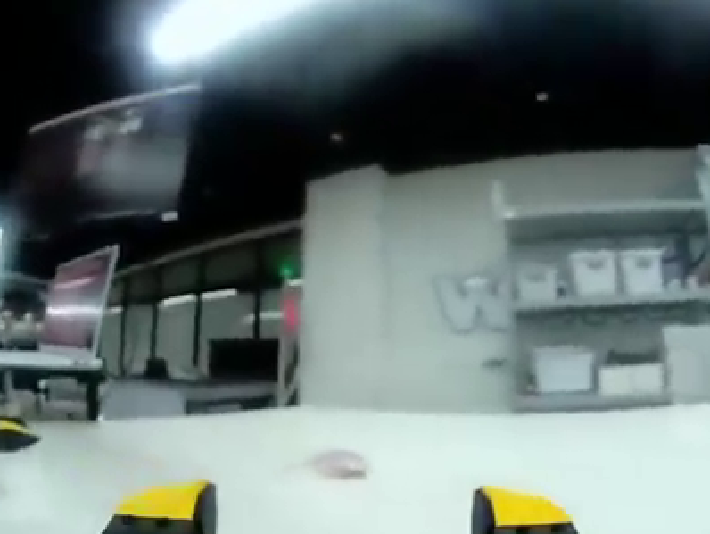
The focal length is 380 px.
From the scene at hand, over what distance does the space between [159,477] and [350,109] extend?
115.84 inches

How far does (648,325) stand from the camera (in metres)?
2.173

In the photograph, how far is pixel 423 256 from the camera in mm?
3102

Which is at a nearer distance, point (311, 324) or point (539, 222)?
point (539, 222)

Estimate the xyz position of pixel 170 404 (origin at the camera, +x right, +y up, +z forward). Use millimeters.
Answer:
(-1176, -850, 2092)

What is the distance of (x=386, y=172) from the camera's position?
11.142ft

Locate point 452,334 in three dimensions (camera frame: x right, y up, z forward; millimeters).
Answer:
(755, -511, 2832)

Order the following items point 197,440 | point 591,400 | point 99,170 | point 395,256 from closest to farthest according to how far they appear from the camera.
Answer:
point 197,440 < point 99,170 < point 591,400 < point 395,256

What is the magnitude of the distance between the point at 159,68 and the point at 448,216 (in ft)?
8.309

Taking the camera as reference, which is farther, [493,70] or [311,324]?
[311,324]

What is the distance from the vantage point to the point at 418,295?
3.031m

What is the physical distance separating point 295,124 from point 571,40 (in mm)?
2239

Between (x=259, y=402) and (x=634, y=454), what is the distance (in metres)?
2.649

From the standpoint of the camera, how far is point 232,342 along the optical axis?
3.309 metres

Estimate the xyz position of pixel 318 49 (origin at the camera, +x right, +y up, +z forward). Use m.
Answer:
(-0.222, 1.483, 2.253)

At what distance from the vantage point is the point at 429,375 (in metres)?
2.816

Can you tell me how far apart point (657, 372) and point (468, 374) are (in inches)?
56.58

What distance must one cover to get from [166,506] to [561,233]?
2.795 metres

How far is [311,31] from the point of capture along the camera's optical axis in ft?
6.884

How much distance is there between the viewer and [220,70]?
2.336m

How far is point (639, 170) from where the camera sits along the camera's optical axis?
8.069ft

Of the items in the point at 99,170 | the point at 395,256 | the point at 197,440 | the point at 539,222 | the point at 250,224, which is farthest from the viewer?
the point at 250,224

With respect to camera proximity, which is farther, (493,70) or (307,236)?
(307,236)
